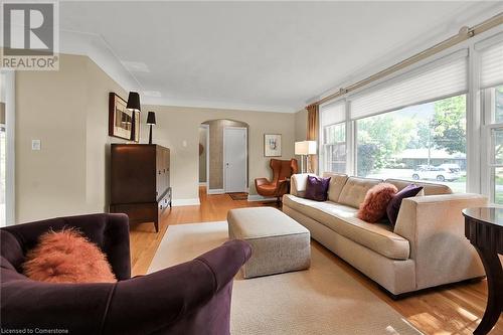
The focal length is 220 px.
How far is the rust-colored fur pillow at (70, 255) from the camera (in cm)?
78.8
